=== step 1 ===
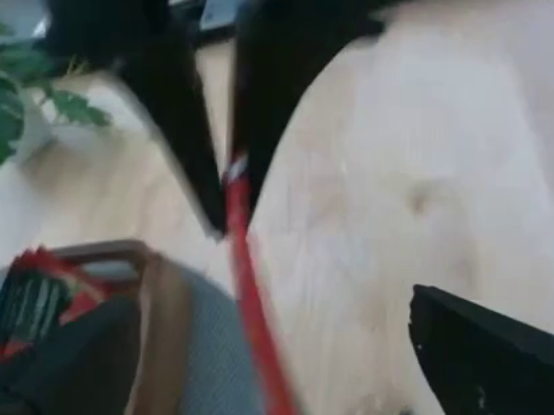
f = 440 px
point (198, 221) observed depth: 12 inches
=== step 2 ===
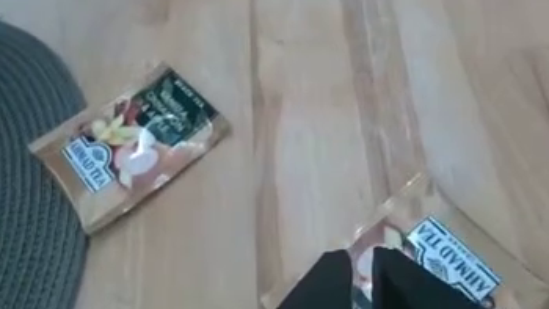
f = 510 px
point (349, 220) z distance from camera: 7 inches
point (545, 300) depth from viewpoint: 6 inches
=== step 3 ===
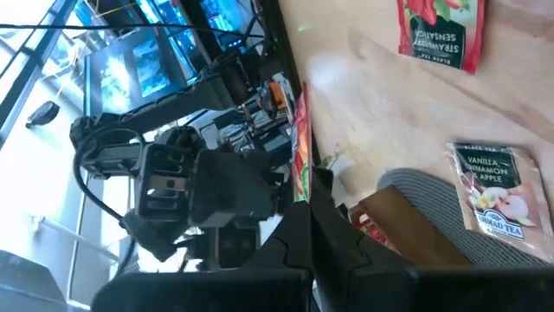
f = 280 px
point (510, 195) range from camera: 7 inches
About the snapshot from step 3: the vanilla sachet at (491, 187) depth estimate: 7 inches
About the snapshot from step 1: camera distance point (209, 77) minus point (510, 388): 14 inches
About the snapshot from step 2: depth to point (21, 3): 13 inches
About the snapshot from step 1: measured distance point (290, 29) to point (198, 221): 9 inches
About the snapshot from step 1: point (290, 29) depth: 4 inches
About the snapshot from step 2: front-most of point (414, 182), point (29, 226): Point (414, 182)
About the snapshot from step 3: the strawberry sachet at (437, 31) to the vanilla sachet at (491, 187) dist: 4 inches
